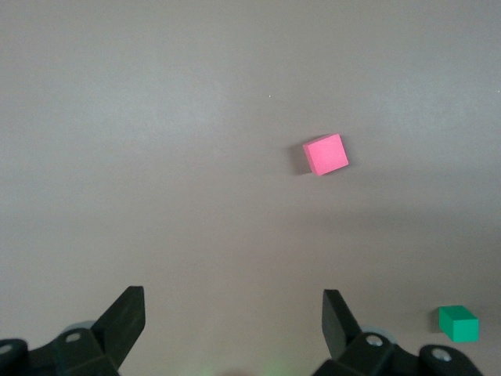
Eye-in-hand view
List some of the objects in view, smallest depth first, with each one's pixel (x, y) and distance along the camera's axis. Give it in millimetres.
1. pink cube: [326, 154]; 543 mm
2. green cube: [457, 322]; 602 mm

